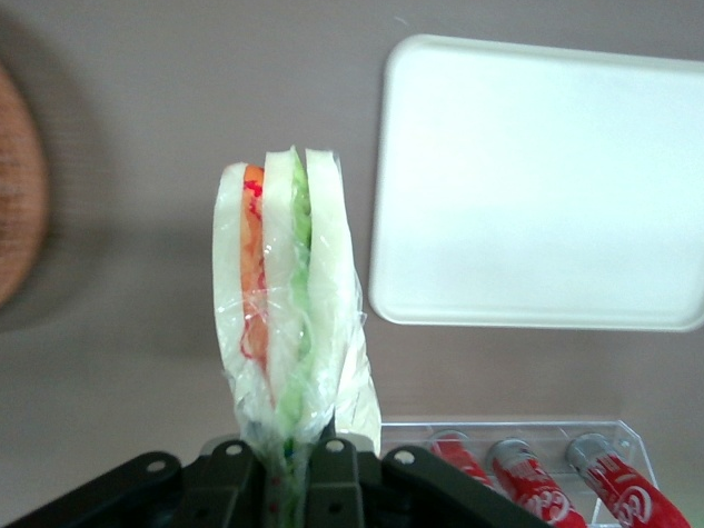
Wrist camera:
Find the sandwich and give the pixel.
(286, 302)
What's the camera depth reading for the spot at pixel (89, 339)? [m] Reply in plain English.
The estimated depth of the spot at pixel (89, 339) from the camera is 0.425 m.
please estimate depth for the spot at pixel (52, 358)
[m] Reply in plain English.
From the lens, the spot at pixel (52, 358) is about 0.426 m away.
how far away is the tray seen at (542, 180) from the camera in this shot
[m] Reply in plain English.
The tray seen at (542, 180) lies at roughly 0.419 m from the camera.
